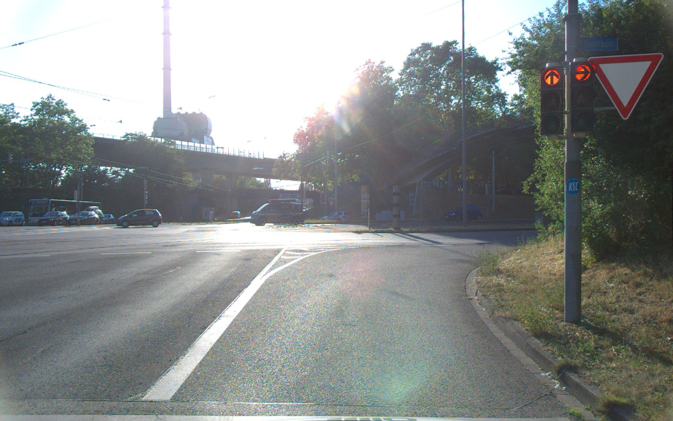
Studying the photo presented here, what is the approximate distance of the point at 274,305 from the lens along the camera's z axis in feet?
29.0

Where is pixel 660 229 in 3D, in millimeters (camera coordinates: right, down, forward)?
(5362, 368, 9525)

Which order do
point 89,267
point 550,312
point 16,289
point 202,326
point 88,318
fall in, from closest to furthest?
point 550,312 → point 202,326 → point 88,318 → point 16,289 → point 89,267

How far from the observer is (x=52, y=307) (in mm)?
8802

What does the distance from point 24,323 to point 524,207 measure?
2926 inches

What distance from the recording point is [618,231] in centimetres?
1150

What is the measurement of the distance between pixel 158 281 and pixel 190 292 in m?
1.76

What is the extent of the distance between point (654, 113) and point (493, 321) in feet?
12.8

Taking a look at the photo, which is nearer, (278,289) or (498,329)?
(498,329)

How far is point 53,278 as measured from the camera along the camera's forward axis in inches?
477

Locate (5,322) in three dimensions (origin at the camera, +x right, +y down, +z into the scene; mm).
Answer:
(-4456, 1454, 7496)

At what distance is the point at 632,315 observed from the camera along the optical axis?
7003mm

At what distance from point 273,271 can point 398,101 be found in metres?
66.8

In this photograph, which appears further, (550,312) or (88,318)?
(88,318)

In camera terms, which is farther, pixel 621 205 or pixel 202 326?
pixel 621 205

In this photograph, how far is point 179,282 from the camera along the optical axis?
11.4 metres

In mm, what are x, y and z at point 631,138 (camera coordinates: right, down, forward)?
(4982, -1121, 9727)

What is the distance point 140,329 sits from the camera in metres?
7.06

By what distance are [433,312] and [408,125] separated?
68.8 metres

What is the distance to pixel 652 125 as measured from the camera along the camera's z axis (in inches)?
342

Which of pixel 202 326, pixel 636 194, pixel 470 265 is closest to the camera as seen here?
pixel 202 326

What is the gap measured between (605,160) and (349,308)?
509 cm

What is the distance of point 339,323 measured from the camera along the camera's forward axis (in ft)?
24.8
